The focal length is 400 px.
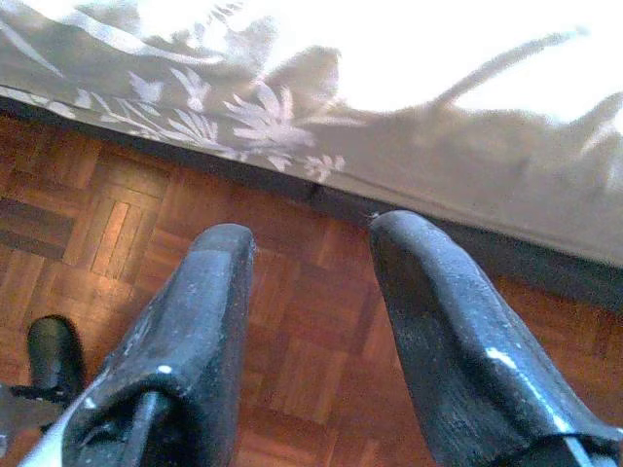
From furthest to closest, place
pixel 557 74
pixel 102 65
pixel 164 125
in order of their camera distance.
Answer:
pixel 164 125, pixel 102 65, pixel 557 74

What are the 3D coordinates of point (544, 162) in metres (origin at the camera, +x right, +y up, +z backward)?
(0.187, 0.053, -0.310)

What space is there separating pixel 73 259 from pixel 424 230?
0.721 meters

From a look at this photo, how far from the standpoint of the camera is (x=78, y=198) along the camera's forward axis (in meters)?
0.668

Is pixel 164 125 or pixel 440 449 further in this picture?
pixel 164 125

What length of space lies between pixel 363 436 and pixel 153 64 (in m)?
0.675

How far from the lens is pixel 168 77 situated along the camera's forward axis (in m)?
0.317

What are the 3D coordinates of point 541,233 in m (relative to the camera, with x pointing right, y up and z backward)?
(0.238, -0.005, -0.398)

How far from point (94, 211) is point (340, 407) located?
0.547 m

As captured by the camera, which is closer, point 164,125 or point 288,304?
point 164,125

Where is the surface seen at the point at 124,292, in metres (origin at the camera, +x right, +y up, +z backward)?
(-0.315, -0.108, -0.664)

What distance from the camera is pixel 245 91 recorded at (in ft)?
1.011

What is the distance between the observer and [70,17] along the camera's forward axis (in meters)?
0.286

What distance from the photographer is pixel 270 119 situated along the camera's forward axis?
330 millimetres

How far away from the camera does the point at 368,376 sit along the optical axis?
70.3 centimetres

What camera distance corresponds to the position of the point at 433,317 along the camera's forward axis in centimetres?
6.7

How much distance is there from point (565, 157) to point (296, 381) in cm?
55.4

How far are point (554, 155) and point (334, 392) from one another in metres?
0.546

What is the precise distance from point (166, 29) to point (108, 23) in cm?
4.4

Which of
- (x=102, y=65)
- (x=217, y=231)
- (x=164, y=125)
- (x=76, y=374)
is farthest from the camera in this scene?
(x=76, y=374)

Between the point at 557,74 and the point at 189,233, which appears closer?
the point at 557,74

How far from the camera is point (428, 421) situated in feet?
0.239

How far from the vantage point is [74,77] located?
35.1 cm
